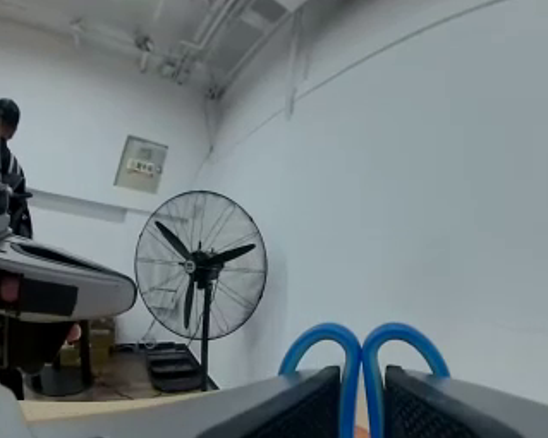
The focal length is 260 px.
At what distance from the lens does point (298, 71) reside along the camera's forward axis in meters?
1.664

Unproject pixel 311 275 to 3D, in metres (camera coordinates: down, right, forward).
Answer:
(0.240, 0.152, 1.084)

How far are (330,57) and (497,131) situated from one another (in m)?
1.139

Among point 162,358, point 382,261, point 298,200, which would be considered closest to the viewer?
point 382,261

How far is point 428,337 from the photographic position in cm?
58.6

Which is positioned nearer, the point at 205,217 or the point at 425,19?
the point at 425,19

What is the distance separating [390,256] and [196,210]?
997mm

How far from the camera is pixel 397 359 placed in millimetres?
657

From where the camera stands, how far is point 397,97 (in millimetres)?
879

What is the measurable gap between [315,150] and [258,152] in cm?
66.3

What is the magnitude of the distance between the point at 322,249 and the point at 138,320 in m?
2.304

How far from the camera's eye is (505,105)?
1.669 ft

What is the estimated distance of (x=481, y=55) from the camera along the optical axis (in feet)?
1.950

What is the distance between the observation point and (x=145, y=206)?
8.779 feet

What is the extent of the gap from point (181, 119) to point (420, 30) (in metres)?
2.598

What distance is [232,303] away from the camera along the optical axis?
1302 mm

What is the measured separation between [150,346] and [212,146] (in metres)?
2.125

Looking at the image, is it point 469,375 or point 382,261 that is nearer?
point 469,375

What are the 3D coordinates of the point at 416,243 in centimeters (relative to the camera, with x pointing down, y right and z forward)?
(6.9, 41.7, 68.6)

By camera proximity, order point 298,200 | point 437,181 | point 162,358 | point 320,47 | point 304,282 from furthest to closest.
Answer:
point 162,358 → point 320,47 → point 298,200 → point 304,282 → point 437,181

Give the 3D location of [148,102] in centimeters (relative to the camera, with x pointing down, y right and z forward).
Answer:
(-121.0, -137.2, 274.9)

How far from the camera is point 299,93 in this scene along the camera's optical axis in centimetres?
154.9

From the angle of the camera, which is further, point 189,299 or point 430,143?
point 189,299
